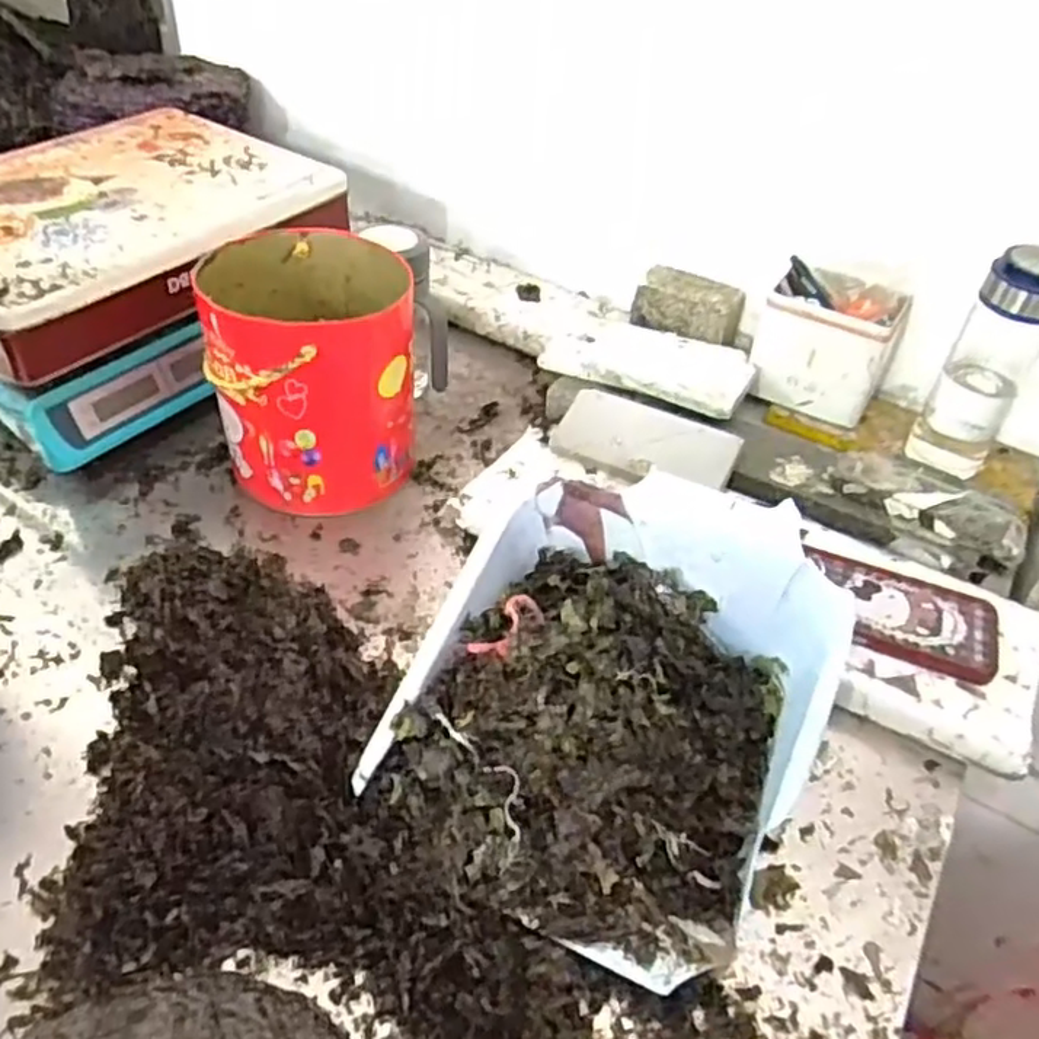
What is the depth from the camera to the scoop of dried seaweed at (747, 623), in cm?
52.0
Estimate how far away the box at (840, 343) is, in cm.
79.6
